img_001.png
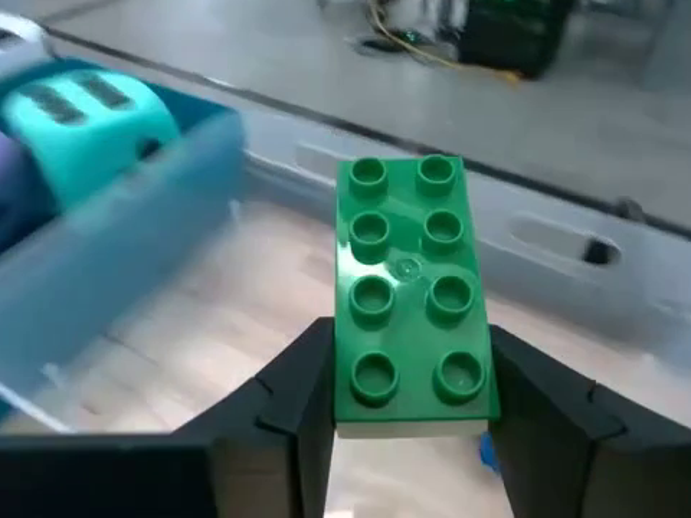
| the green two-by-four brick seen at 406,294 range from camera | 4.0 inches |
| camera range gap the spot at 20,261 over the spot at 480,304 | 4.2 inches |
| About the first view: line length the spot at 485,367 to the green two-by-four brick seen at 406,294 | 0.9 inches |
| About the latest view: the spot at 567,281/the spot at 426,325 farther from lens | the spot at 567,281 |
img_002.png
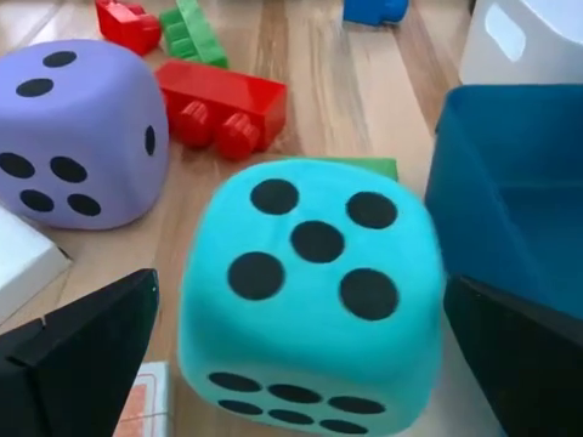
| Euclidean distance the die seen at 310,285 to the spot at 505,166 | 7.3 inches |
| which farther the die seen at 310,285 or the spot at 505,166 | the spot at 505,166 |
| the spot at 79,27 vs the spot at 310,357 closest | the spot at 310,357 |
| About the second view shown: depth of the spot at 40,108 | 6.7 inches |
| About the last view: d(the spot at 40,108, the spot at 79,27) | 11.0 inches |
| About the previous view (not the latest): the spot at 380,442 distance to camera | 9.1 inches |
